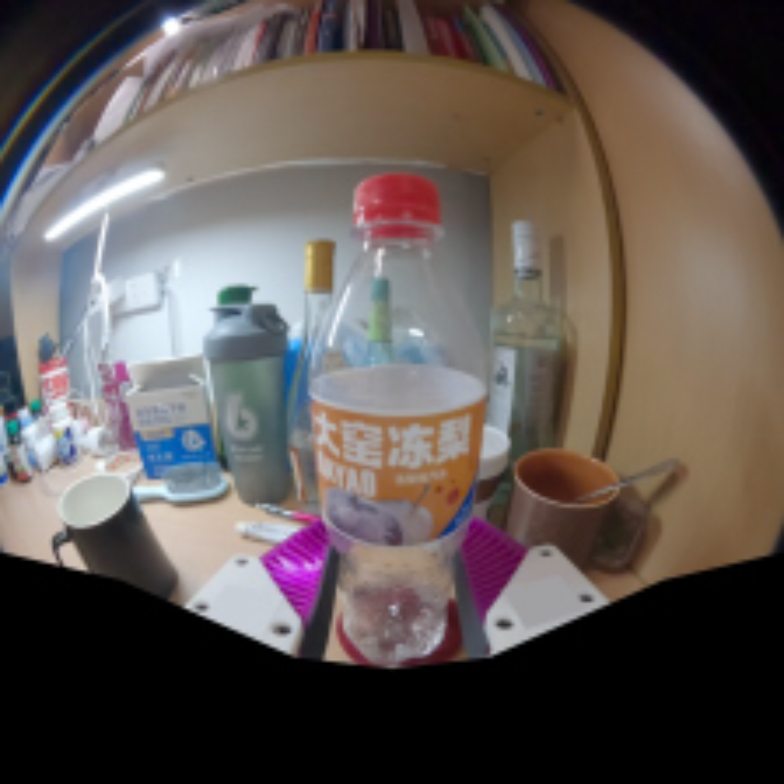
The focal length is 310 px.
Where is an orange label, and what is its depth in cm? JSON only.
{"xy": [383, 481], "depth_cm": 8.2}
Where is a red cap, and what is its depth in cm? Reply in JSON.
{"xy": [386, 197], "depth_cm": 7.7}
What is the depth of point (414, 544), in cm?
8.9
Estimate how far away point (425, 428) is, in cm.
7.8
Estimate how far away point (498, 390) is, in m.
0.313
